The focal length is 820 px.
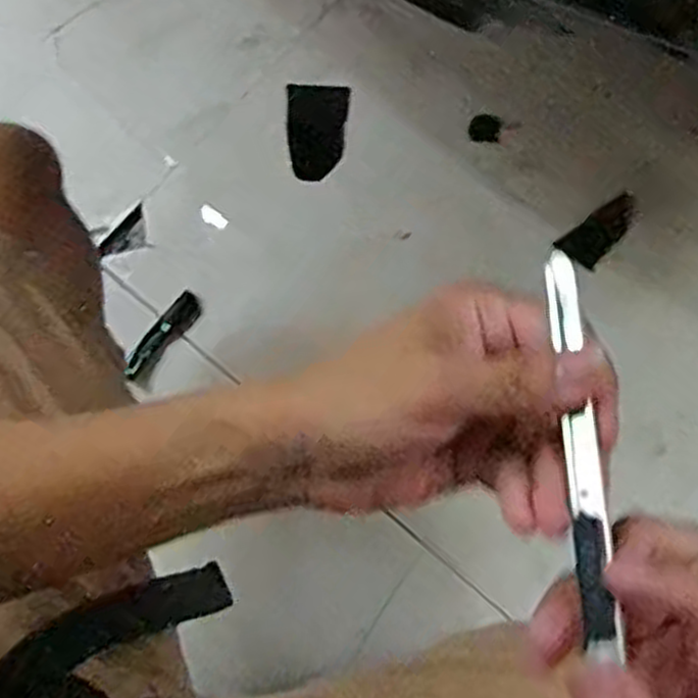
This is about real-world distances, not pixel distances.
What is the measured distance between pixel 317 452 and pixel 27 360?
288 mm

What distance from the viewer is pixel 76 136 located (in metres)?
0.87

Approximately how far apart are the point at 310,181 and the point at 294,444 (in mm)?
562

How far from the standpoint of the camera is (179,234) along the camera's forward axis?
2.676 ft

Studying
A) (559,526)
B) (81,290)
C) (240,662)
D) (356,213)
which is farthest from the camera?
(356,213)

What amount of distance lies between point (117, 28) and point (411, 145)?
36.0cm

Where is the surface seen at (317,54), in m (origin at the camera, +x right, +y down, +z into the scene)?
(-0.033, -0.309, 0.838)

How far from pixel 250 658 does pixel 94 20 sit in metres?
0.67

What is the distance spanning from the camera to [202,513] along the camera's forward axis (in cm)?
31.9

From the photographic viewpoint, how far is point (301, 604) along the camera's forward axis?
73.7 cm

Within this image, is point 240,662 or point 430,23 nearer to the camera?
point 240,662

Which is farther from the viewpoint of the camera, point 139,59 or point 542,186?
point 139,59

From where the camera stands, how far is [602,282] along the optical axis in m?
0.76

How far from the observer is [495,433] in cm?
29.5

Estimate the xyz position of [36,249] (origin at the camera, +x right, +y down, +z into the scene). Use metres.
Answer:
(-0.195, -0.064, 0.532)

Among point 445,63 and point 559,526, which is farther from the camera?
point 445,63

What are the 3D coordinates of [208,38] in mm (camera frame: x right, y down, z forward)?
(-151, -333, 864)

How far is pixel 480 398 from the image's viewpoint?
0.27m

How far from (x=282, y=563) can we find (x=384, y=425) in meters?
0.51

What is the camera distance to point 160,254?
2.661 ft

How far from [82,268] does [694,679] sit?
0.44 metres

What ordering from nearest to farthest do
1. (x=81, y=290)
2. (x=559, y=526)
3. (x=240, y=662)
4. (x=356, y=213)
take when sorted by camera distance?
(x=559, y=526), (x=81, y=290), (x=240, y=662), (x=356, y=213)

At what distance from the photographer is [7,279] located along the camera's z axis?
1.676ft
